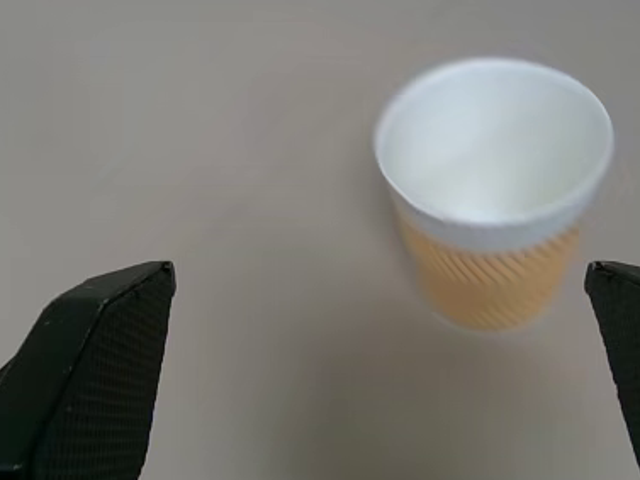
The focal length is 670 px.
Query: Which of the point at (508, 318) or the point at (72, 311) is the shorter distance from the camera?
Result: The point at (72, 311).
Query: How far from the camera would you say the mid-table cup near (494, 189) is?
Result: About 23.9 cm.
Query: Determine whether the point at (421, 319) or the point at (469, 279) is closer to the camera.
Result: The point at (469, 279).
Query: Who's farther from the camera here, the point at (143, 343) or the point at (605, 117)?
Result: The point at (605, 117).
